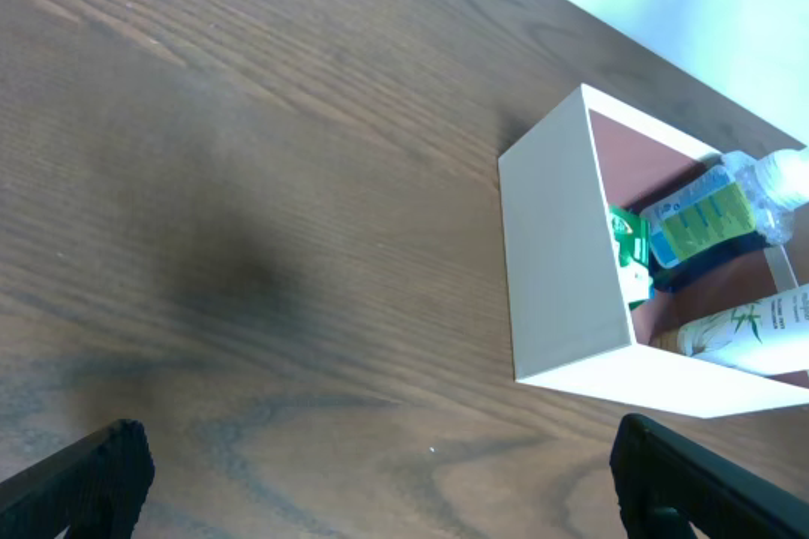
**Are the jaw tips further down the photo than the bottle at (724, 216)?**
yes

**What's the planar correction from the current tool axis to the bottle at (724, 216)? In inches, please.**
right 10.3 inches and down 2.0 inches

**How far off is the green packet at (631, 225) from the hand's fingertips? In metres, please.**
about 0.363 metres

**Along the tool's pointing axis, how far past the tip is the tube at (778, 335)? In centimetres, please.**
about 18.3 centimetres

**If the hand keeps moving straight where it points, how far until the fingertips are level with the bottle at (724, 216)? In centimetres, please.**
about 26.8 centimetres

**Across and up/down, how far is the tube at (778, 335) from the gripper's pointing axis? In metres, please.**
right 0.256 metres and down 0.098 metres

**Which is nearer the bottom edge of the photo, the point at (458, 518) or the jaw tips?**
the point at (458, 518)

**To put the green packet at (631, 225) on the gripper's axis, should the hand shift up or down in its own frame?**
down

